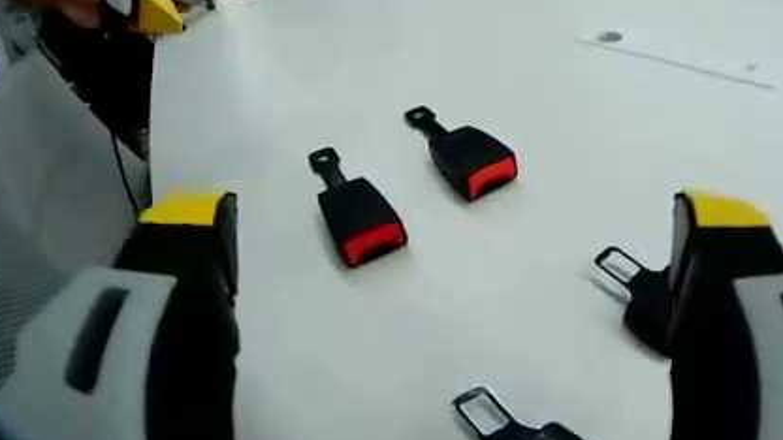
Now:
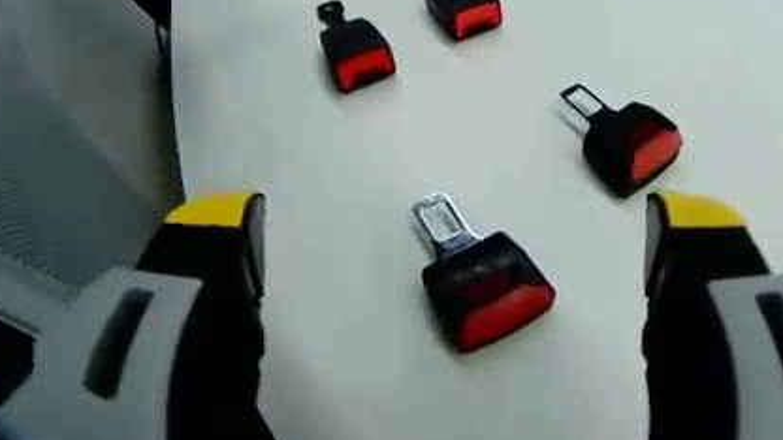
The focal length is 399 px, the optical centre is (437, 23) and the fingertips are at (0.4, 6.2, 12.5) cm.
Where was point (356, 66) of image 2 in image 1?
[364, 242]
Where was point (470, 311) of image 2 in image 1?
out of view
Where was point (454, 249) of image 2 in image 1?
out of view
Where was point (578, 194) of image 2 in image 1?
[625, 365]
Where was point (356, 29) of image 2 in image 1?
[358, 191]
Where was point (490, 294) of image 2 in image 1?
out of view
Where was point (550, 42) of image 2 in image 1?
[570, 191]
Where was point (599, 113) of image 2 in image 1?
[638, 276]
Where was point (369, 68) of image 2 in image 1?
[378, 243]
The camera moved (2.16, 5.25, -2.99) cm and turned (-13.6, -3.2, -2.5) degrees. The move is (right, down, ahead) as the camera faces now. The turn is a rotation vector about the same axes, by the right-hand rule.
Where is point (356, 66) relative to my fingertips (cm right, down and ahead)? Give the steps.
Same point in image 1: (364, 242)
Lens distortion: too large to triangulate
Depth ≈ 29.1 cm
Right of the camera = (x - centre x) · depth / focal length = (356 - 437) · 29.1 / 399 = -5.9 cm
Down from the camera = (y - centre y) · depth / focal length = (66 - 23) · 29.1 / 399 = 3.1 cm
Offset = (right, down, depth) - fingertips = (-5.9, 3.1, 29.1) - (0.4, 6.2, 12.5) = (-6.3, -3.1, 16.6) cm
Would closing now pinch that exact spot? no
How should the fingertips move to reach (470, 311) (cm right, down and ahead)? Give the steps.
Same point in image 1: out of view, so can't triangulate
Depth ≈ 13.0 cm
Right of the camera ≈ 1.4 cm
Down from the camera ≈ 11.6 cm
Offset = (right, down, depth) - fingertips = (1.4, 11.6, 13.0) - (0.4, 6.2, 12.5) = (1.0, 5.4, 0.5) cm
Would closing now pinch that exact spot? no
